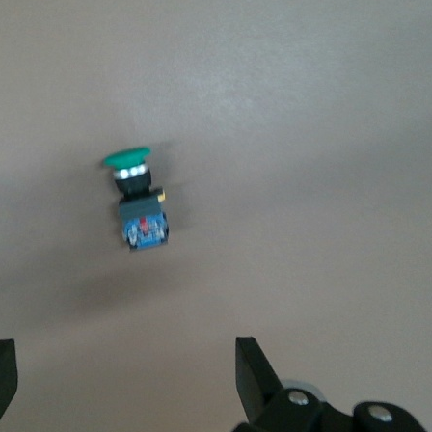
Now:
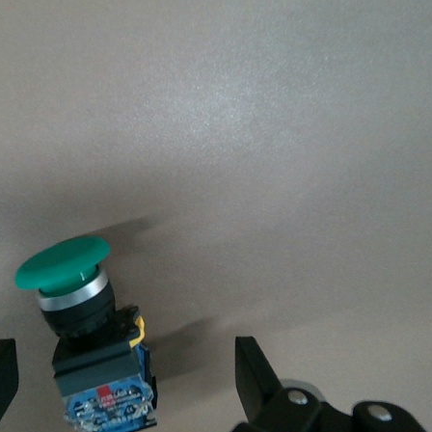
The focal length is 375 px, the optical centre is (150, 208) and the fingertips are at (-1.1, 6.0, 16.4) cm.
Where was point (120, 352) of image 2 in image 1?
[152, 201]
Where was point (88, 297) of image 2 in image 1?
[138, 173]
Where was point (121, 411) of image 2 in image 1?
[151, 234]
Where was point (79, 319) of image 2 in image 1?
[132, 184]
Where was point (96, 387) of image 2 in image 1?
[139, 217]
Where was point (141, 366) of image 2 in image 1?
[162, 212]
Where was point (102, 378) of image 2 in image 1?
[142, 213]
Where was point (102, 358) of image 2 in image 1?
[143, 204]
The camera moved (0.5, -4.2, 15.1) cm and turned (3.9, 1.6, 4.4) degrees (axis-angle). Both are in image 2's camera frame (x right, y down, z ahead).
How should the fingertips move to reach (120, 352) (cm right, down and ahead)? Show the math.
Match in image 1: (152, 201)
Lens distortion: small
Without the rotation = (152, 201) rotated by (-3.9, -1.6, -4.4) degrees = (142, 227)
Disparity in y = 227 − 352 = -125 px
Pixels from centre = 227 − 208 = 19 px
Depth = (focal length × move down − pixels from centre × move ahead) ÷ disparity = (375 × (-4.2) − 19 × 15.1) ÷ (-125) = (-1575 − 286.9) ÷ (-125) = -1861.9 ÷ (-125) = 14.9 cm
Right of the camera = (x − centre x) × depth ÷ focal length = (120 − 150) × 14.9 ÷ 375 = -1.2 cm
Down from the camera = (y − centre y) × depth ÷ focal length = (352 − 208) × 14.9 ÷ 375 = 5.7 cm
From the fingertips = (right, down, depth) − fingertips = (-1.2, 5.7, 14.9) − (-1.1, 6.0, 16.4) = (-0.1, -0.3, -1.5) cm
If I closed now, would that point be between the fingertips? yes
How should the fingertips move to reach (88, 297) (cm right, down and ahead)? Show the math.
Match in image 1: (138, 173)
Lens distortion: small
Without the rotation = (138, 173) rotated by (-3.9, -1.6, -4.4) degrees = (126, 200)
Disparity in y = 200 − 297 = -97 px
Pixels from centre = 200 − 208 = -8 px
Depth = (focal length × move down − pixels from centre × move ahead) ÷ disparity = (375 × (-4.2) − (-8) × 15.1) ÷ (-97) = (-1575 − (-120.8)) ÷ (-97) = -1454.2 ÷ (-97) = 15.0 cm
Right of the camera = (x − centre x) × depth ÷ focal length = (88 − 150) × 15.0 ÷ 375 = -2.5 cm
Down from the camera = (y − centre y) × depth ÷ focal length = (297 − 208) × 15.0 ÷ 375 = 3.6 cm
From the fingertips = (right, down, depth) − fingertips = (-2.5, 3.6, 15.0) − (-1.1, 6.0, 16.4) = (-1.4, -2.4, -1.4) cm
If I closed now, would that point be between the fingertips? no
